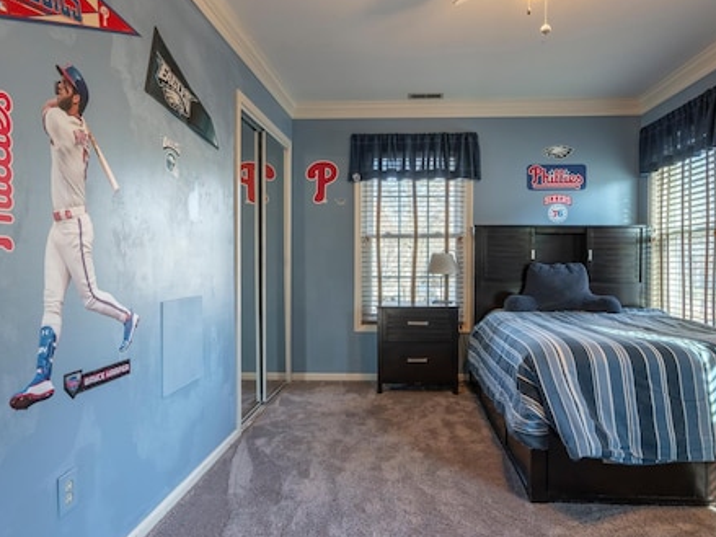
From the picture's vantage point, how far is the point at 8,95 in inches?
48.8

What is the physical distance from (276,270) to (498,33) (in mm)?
2683

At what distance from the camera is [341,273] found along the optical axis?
4.02 m

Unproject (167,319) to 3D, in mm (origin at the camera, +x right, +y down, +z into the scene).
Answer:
(-859, 232, 1987)

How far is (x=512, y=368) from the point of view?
6.97ft

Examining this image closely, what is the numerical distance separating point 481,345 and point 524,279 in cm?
89

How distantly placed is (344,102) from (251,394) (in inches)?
107

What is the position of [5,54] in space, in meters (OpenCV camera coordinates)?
(-0.95, -0.58, 1.24)

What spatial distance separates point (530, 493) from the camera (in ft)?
6.17

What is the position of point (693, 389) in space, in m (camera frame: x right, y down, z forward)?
(1.52, 0.54, 1.71)

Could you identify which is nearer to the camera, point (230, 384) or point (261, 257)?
point (230, 384)

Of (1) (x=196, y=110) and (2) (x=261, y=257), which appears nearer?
(1) (x=196, y=110)

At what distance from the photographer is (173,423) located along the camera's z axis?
2.03m

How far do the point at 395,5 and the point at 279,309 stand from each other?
2665 millimetres

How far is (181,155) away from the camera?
83.6 inches

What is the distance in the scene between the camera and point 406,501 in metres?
1.93

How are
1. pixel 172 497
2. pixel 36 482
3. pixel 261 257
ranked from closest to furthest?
pixel 36 482 < pixel 172 497 < pixel 261 257

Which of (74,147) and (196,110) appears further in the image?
(196,110)

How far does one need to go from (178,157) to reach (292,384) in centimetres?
243

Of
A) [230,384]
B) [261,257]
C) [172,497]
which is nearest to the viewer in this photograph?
[172,497]

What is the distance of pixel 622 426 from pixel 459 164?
8.74 ft

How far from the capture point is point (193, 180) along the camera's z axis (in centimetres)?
224

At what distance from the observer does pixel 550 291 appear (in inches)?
134
